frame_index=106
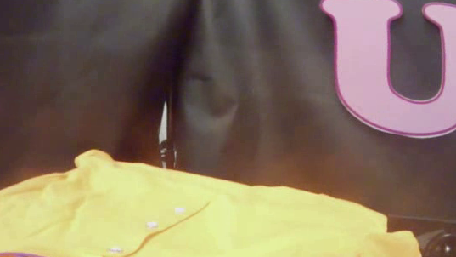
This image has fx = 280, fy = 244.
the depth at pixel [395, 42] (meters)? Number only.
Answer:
0.417
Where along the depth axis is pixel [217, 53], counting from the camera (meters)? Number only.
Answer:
0.551
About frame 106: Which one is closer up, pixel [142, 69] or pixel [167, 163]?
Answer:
pixel [142, 69]
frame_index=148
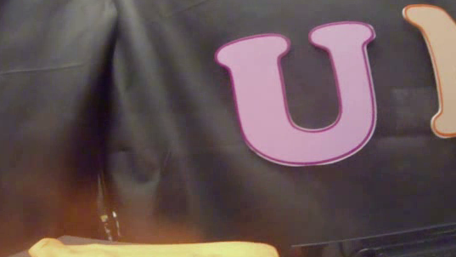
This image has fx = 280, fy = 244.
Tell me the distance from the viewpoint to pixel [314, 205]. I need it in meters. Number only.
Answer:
0.520
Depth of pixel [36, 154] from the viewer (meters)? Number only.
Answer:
0.432
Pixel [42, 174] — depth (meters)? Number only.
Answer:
0.441
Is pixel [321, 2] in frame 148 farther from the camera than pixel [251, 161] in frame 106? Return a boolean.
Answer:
False
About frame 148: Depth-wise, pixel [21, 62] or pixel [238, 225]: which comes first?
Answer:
pixel [21, 62]
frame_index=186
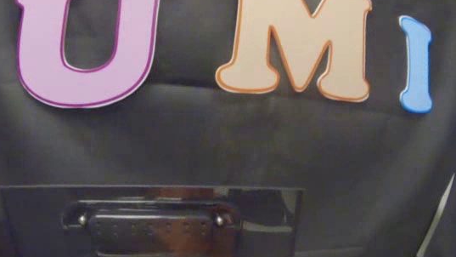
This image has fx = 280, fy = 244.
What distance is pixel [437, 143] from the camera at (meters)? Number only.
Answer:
0.620
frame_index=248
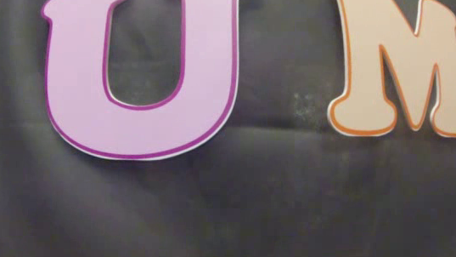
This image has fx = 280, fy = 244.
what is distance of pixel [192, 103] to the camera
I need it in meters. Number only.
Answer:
0.320
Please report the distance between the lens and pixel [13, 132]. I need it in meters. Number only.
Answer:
0.335
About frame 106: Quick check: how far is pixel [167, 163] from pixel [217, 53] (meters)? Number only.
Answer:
0.297
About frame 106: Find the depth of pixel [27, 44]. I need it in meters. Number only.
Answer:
0.334
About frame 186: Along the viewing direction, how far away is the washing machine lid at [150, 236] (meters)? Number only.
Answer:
0.260
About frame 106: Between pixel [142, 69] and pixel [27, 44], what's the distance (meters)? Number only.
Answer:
0.214
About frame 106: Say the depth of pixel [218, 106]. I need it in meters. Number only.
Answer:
0.575
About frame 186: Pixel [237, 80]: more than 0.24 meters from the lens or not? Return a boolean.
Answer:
True
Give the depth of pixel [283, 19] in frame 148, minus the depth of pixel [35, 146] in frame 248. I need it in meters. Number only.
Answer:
0.177
